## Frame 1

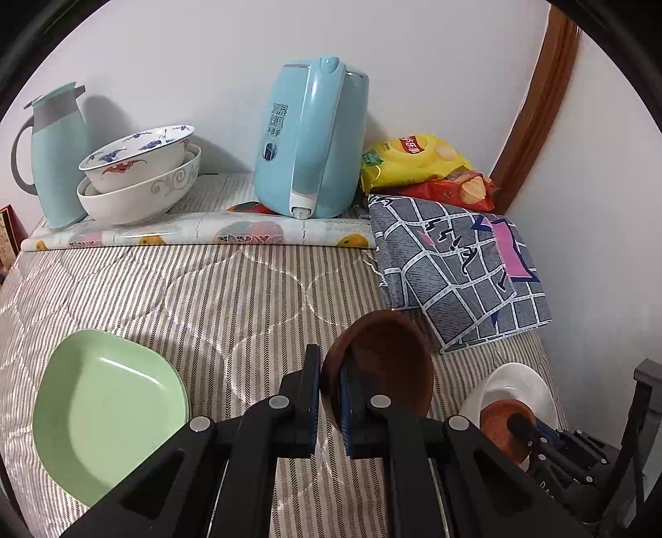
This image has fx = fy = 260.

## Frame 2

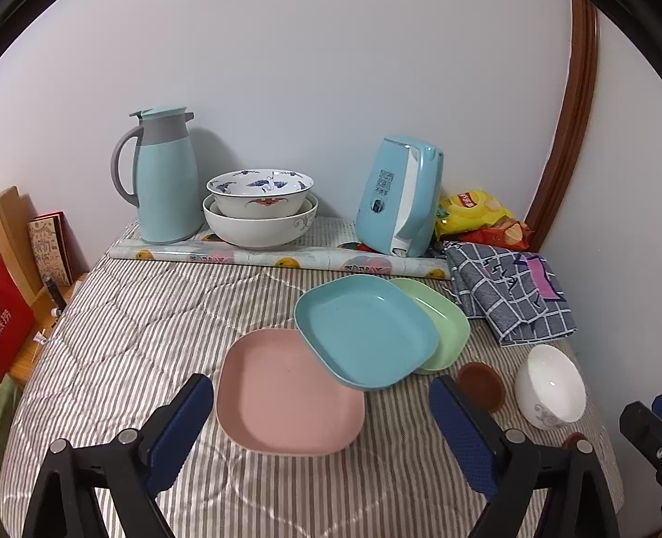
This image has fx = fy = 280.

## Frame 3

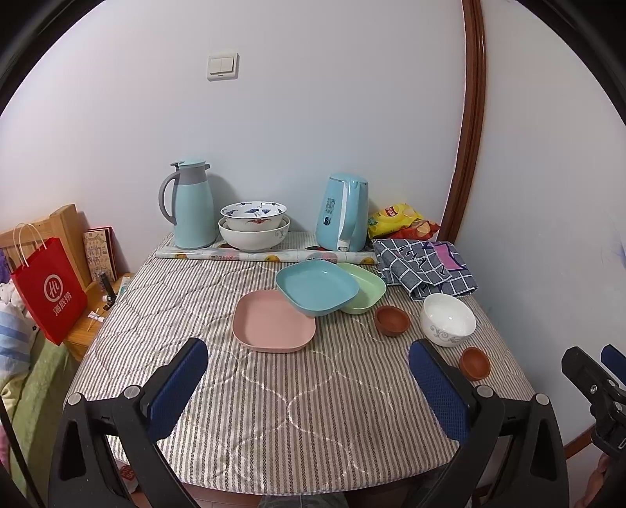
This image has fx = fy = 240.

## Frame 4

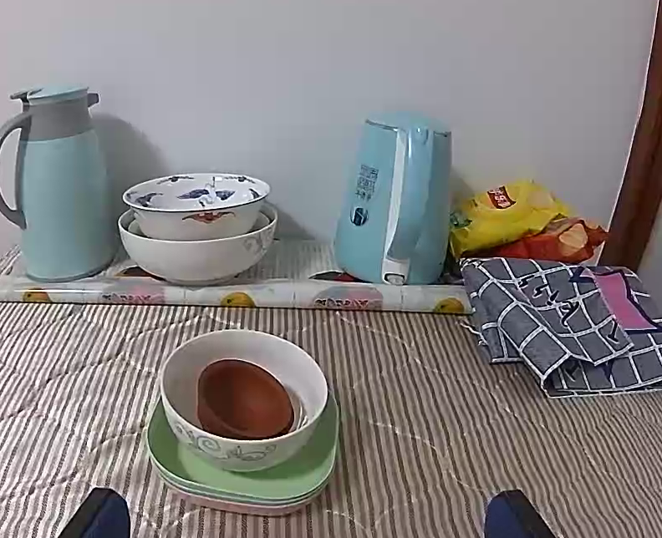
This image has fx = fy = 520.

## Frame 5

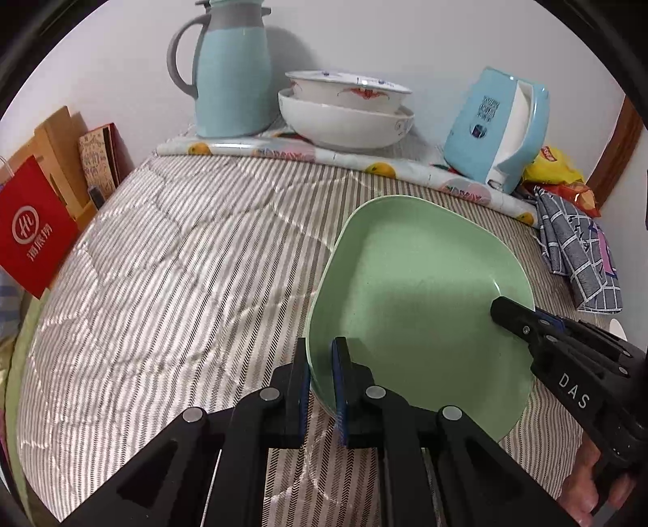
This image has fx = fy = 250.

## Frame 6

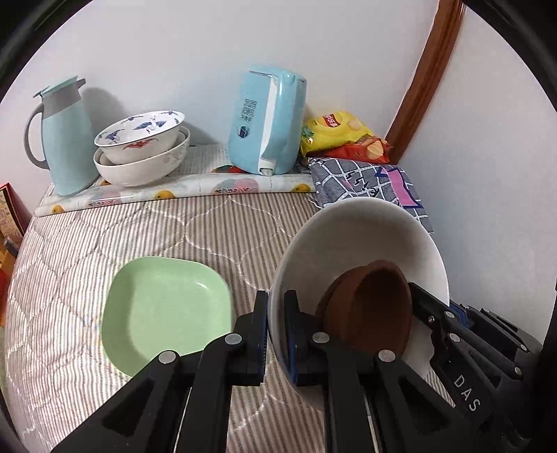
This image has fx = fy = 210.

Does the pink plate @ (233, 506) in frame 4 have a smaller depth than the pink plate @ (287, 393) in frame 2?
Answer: No.
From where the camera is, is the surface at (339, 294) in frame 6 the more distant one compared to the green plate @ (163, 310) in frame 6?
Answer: No.
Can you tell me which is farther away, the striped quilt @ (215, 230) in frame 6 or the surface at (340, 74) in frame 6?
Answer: The surface at (340, 74) in frame 6.
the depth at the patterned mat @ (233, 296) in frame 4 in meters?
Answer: 0.570 m.
